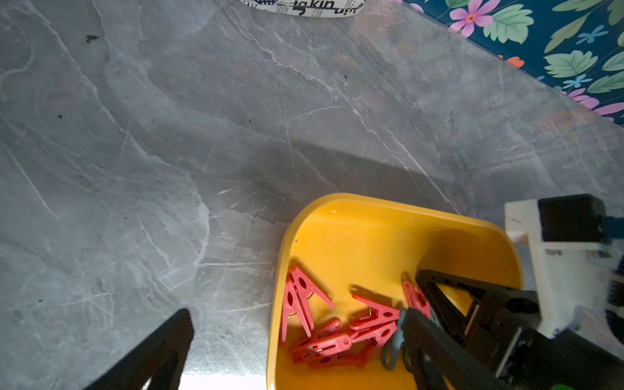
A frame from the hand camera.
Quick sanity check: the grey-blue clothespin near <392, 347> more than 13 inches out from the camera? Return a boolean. false
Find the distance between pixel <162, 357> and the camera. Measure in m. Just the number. 0.074
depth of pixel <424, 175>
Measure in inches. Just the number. 11.0
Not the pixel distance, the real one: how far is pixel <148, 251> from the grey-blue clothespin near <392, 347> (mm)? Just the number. 247
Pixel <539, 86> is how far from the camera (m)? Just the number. 0.377
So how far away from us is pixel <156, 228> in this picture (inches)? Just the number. 7.4
